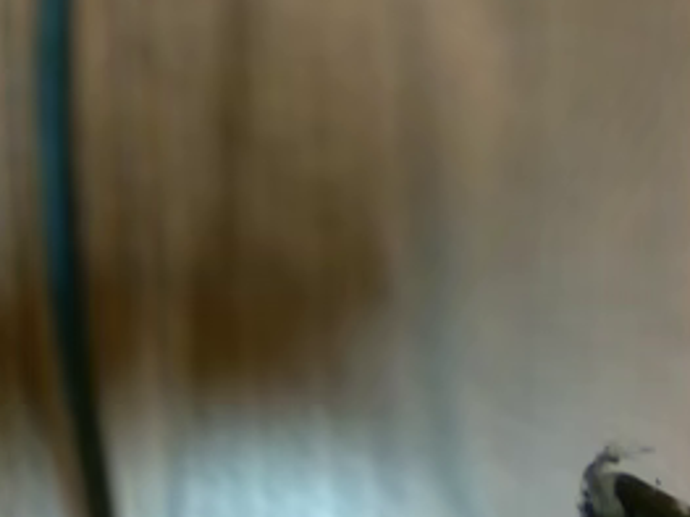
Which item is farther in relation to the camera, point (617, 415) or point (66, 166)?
point (617, 415)

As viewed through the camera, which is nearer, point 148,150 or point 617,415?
point 148,150

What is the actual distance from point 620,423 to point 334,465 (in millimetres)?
49

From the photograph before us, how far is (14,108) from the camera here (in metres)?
0.116

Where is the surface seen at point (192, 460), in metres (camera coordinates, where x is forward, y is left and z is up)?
(0.133, 0.024, -0.032)

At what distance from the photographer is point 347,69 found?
13.0cm

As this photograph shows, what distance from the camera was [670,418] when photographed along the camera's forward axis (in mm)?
157

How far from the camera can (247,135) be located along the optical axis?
127 mm

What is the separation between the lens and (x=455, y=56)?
0.443 feet

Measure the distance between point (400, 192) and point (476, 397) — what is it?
3.6 centimetres

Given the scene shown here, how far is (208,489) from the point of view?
135 mm

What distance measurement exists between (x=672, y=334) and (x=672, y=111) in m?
0.037

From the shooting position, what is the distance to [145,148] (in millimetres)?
123

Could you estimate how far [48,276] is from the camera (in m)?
0.122

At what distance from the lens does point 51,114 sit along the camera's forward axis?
118 millimetres

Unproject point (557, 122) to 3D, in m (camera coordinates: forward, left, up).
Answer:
(0.142, -0.033, 0.022)

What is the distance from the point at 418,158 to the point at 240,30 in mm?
34

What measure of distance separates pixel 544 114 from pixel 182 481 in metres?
0.081

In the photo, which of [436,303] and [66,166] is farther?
[436,303]

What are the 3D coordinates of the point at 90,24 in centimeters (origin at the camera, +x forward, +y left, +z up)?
(11.7, 3.6, 3.4)
